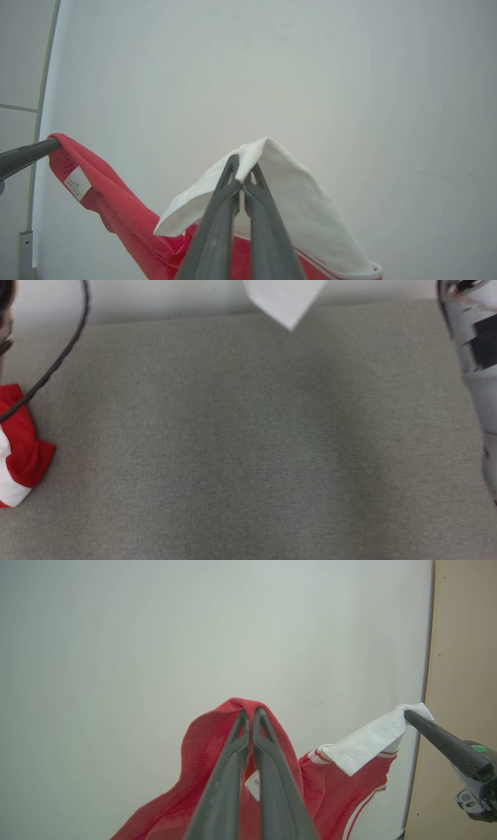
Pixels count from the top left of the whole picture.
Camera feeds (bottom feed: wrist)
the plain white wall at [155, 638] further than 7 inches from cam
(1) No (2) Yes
(2)
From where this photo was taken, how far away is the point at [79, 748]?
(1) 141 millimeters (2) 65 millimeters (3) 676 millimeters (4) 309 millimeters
(4)
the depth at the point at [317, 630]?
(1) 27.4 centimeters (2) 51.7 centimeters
(2)
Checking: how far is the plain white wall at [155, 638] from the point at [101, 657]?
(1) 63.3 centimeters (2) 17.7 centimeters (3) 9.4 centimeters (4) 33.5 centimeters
(3)
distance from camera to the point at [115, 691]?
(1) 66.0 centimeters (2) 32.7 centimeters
(2)
